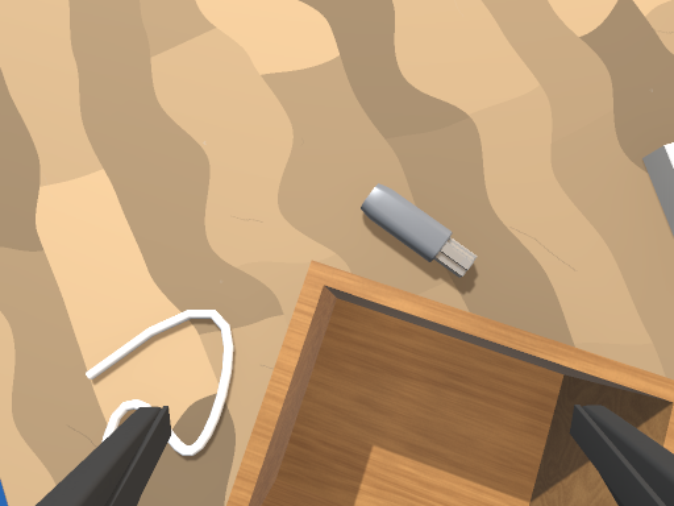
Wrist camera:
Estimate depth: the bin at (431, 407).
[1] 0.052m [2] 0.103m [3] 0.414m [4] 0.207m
[4]

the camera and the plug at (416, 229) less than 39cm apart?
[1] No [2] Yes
[2]

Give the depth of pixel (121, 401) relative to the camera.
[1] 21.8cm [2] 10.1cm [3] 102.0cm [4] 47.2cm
[1]

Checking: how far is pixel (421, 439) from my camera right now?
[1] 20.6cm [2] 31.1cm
[1]

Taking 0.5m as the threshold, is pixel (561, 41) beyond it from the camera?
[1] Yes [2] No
[2]

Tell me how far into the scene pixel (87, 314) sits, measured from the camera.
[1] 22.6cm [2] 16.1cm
[1]

